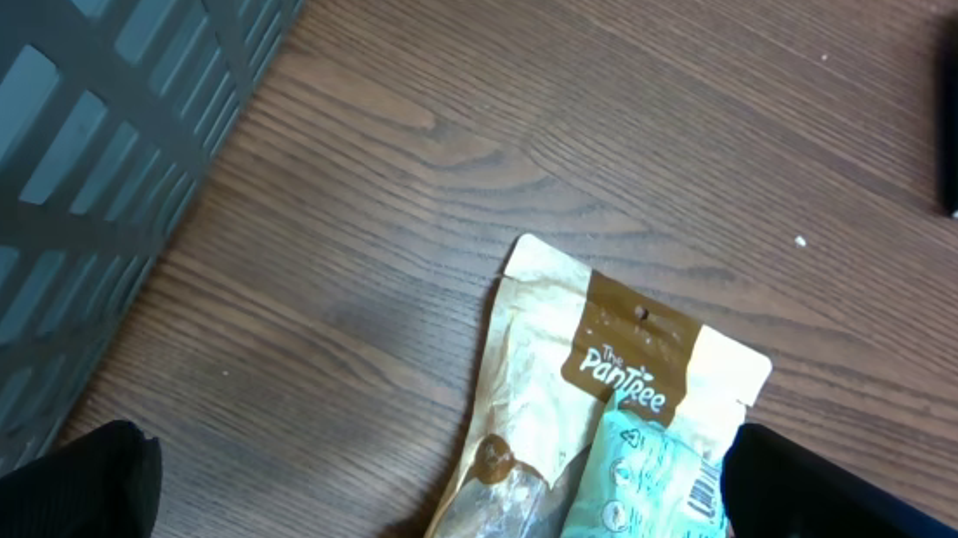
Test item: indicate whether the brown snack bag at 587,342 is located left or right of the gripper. right
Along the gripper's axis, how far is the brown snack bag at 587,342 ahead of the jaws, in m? 0.163 meters
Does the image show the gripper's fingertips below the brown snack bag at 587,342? yes
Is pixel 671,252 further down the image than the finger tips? no
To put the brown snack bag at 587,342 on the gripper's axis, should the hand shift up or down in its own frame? down
